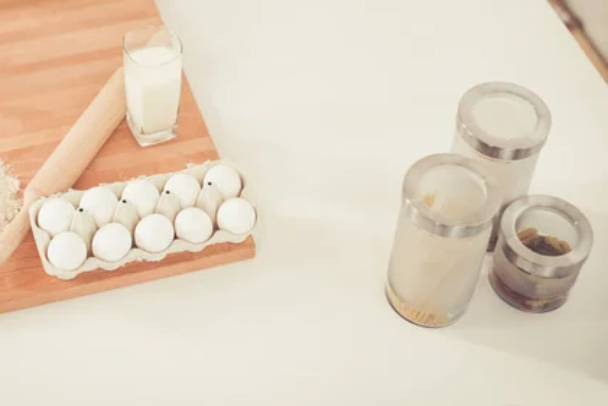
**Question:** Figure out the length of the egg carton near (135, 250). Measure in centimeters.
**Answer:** 24.1 cm

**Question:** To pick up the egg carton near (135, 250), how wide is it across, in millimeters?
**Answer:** 89 mm

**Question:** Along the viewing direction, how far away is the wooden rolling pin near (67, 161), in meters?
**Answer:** 1.577 m

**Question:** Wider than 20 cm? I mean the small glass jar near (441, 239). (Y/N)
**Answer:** N

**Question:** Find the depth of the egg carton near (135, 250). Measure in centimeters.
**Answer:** 149.1 cm

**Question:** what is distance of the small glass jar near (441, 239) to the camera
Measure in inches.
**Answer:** 54.8 in

